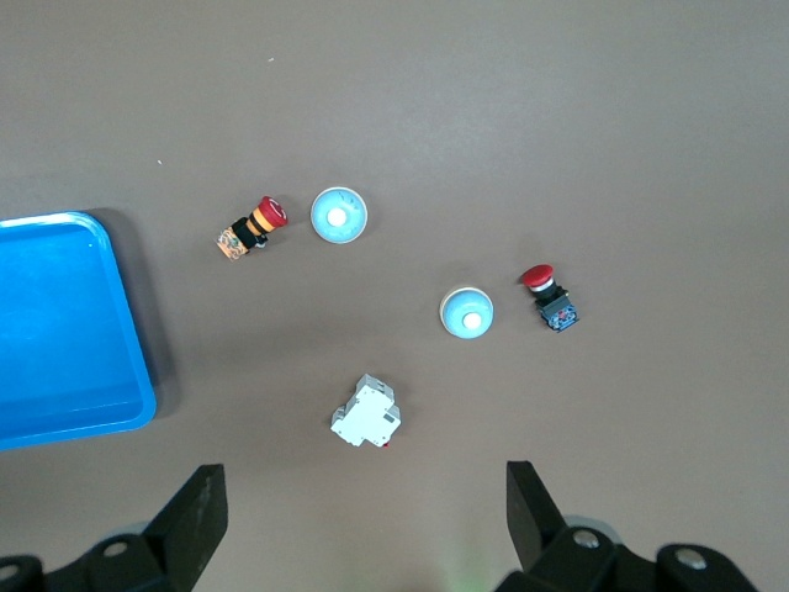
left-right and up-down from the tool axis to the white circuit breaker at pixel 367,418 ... left: 2.1 centimeters; down: 13.4 centimeters
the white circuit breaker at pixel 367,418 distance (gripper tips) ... 42.5 centimeters
